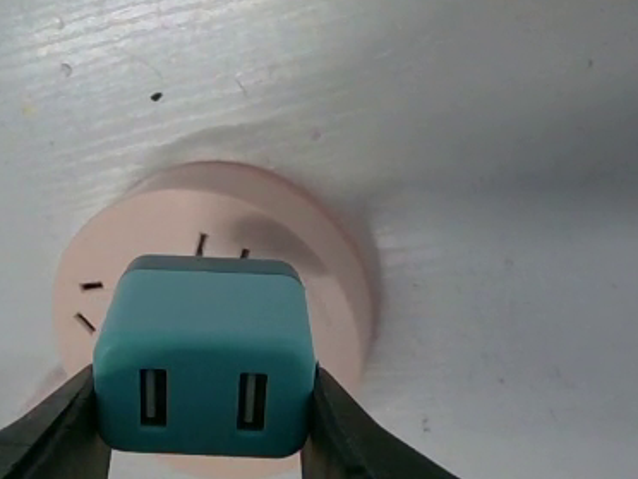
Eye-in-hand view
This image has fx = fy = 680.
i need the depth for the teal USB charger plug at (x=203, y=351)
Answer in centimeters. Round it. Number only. 12
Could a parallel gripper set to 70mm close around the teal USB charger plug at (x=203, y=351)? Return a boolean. true
